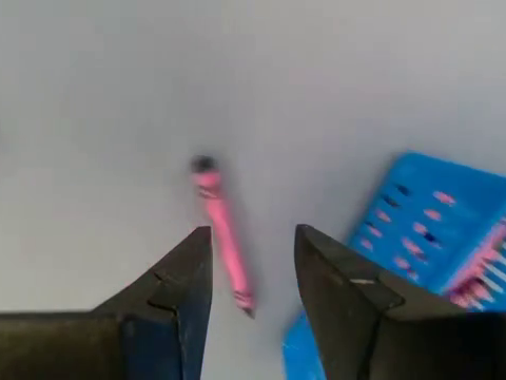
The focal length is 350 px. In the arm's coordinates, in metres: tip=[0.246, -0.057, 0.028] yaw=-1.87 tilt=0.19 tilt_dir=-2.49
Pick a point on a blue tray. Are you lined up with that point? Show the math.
Blue tray: pixel (443, 243)
Going straight down, the gripper lands at: (231, 191)
Gap right in the image ~ 0.068 m
Gap up in the image ~ -0.004 m
Image right, in the arm's axes = (cos(yaw), sin(yaw)) = (cos(-1.87), sin(-1.87)) = (-0.295, -0.956)
Image up, in the arm's axes = (-sin(yaw), cos(yaw)) = (0.956, -0.295)
Move = gap right * image right + gap up * image up = 0.068 * (-0.295, -0.956) + (-0.004) * (0.956, -0.295) = (-0.024, -0.064) m
New position = tip + move = (0.246, -0.057) + (-0.024, -0.064) = (0.222, -0.121) m
Length of the move = sqrt((-0.024)**2 + (-0.064)**2) = 0.068 m
Lined up (within 0.02 m)? 0.068 >= 0.02, so no
